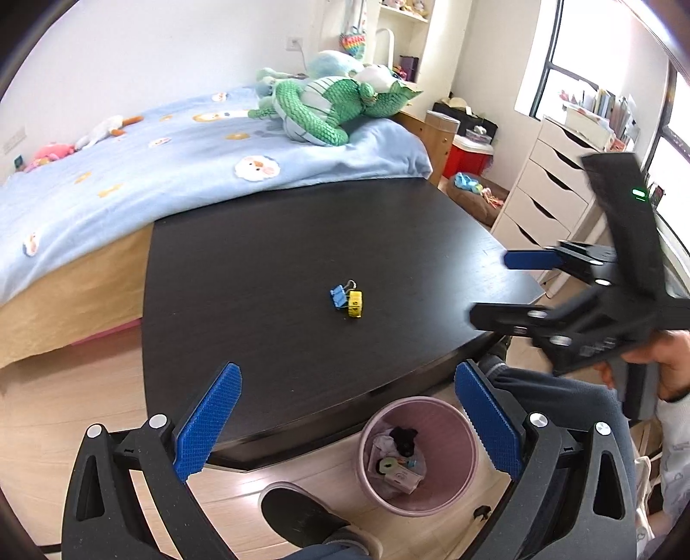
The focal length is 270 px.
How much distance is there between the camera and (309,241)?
0.37m

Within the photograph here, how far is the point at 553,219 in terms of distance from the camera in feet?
2.66

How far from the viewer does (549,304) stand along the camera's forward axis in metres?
0.93

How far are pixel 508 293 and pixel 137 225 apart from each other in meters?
0.63

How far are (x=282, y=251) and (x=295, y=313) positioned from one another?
0.10 meters

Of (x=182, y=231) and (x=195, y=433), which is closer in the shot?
(x=195, y=433)

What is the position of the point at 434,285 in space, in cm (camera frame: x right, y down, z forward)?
(11.6, -0.8, 34.5)

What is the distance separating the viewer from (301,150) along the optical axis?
0.47m

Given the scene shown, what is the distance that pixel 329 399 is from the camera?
0.23 m

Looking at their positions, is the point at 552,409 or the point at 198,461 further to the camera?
the point at 552,409

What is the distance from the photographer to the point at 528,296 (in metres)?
0.36

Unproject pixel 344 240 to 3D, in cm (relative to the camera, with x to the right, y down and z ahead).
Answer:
(-0.5, -7.5, 38.2)

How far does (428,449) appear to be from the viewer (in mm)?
490

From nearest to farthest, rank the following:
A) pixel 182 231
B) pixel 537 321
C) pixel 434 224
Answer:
pixel 537 321 < pixel 182 231 < pixel 434 224

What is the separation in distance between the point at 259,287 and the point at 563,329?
11.66 inches

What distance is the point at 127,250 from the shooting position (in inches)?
14.30

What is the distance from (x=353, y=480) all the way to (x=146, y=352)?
0.49 m
